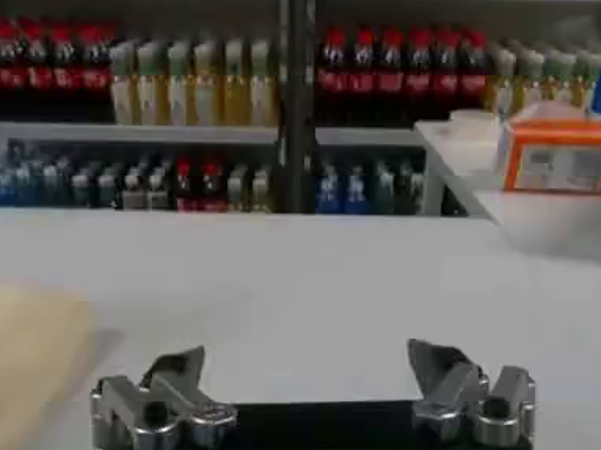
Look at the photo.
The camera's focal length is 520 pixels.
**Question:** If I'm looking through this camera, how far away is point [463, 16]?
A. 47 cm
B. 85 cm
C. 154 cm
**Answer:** C

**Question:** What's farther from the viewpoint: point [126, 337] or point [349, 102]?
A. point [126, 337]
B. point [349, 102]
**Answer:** B

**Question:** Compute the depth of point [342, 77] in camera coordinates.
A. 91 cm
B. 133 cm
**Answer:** B

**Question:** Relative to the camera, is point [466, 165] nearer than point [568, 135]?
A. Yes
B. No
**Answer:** B

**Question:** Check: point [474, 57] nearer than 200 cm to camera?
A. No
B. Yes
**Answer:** B

